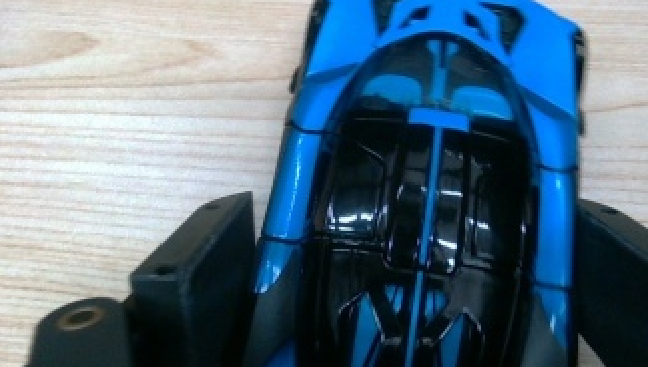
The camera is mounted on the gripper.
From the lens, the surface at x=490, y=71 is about 0.087 m away.
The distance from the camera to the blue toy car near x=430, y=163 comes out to 0.081 m.
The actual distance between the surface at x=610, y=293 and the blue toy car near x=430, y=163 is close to 0.039 m.
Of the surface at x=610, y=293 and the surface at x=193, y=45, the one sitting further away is the surface at x=193, y=45.
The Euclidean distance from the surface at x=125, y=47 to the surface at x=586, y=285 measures 0.140 m.
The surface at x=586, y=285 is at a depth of 0.077 m.
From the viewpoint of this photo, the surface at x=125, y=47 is 0.140 m away.
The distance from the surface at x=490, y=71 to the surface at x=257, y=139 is 0.064 m.
